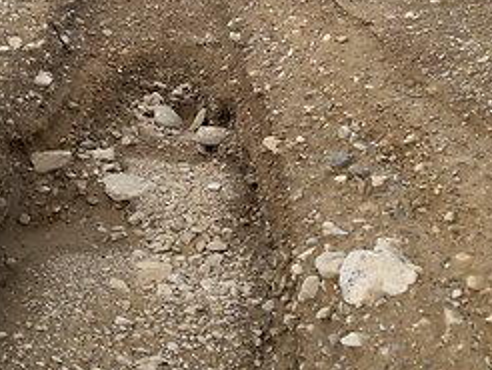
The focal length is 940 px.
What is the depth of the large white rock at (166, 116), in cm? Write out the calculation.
Edges: (152, 112), (182, 121)
Real size ≈ 21.8 cm
Size in the image = √((182 - 152)² + (121 - 112)²) = 31 px
Depth = focal length × real size / size in the image = 940 × 21.8 / 31 = 661.0 cm
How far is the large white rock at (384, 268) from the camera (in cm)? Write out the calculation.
Edges: (344, 301), (419, 267)
Real size ≈ 32.3 cm
Size in the image = √((419 - 344)² + (301 - 267)²) = 82 px
Depth = focal length × real size / size in the image = 940 × 32.3 / 82 = 370.3 cm
